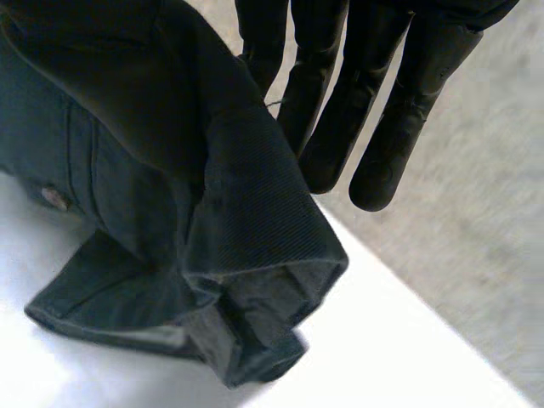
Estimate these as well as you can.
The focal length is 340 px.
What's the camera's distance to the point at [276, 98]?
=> 737 mm
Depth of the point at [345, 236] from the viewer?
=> 667 mm
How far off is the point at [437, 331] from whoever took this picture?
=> 572 mm
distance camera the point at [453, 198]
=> 586 mm
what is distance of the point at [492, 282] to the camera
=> 573 mm
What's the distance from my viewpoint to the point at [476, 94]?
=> 547 mm
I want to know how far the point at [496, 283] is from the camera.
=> 569 mm
